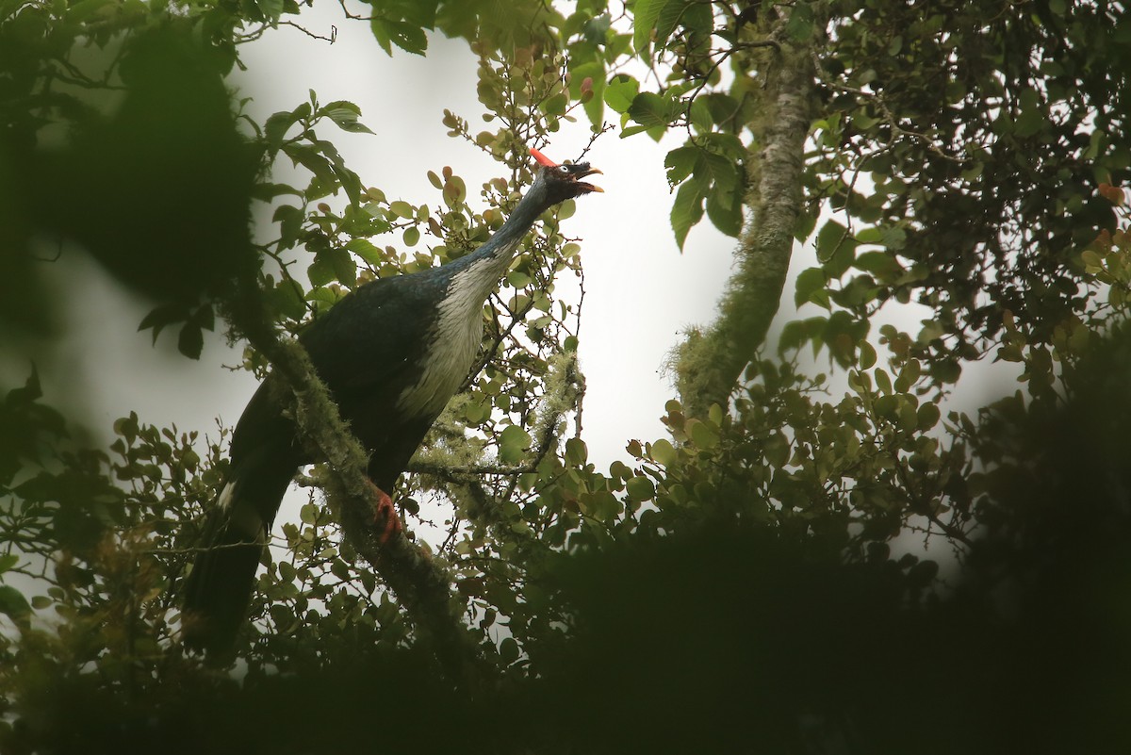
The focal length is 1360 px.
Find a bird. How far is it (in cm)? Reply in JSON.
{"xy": [371, 392], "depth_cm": 201.7}
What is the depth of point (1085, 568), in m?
0.762
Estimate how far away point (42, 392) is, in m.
0.779
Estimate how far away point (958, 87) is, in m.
1.836
